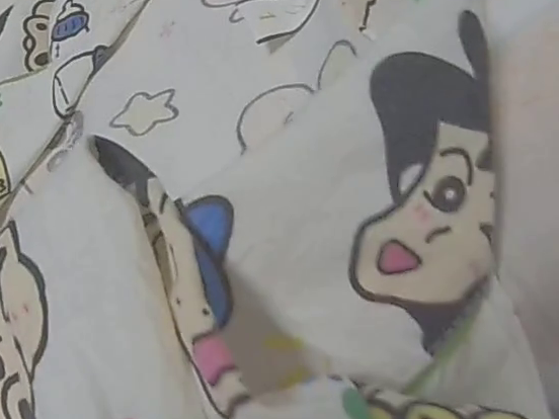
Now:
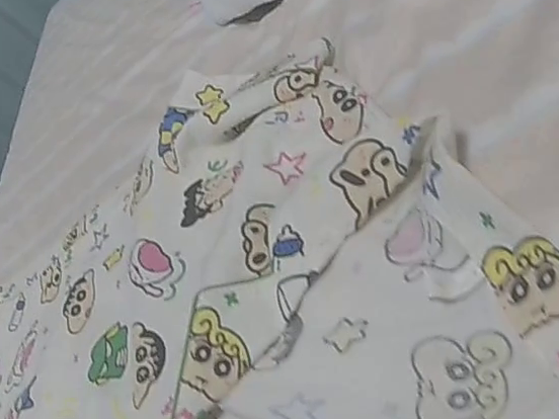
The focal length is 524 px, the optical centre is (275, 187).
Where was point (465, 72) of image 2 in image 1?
out of view
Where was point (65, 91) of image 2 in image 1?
out of view
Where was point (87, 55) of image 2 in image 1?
out of view
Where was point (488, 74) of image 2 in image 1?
out of view
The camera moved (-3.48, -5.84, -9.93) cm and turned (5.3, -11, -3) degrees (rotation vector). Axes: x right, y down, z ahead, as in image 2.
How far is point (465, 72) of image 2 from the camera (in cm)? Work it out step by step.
Same point in image 1: out of view, so can't triangulate
Depth by eye ≈ 29.3 cm
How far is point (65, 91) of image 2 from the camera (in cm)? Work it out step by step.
Same point in image 1: out of view, so can't triangulate
Depth by eye ≈ 81.5 cm
